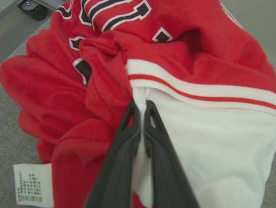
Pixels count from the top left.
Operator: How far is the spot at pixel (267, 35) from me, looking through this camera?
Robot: 40.1 centimeters.
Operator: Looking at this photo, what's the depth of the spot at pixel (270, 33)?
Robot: 39.3 centimeters.
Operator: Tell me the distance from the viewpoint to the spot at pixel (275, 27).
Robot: 37.4 centimeters.
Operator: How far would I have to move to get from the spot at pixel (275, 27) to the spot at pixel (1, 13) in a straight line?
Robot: 65.2 centimeters.
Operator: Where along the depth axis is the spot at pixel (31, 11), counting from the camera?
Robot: 46.6 centimeters.
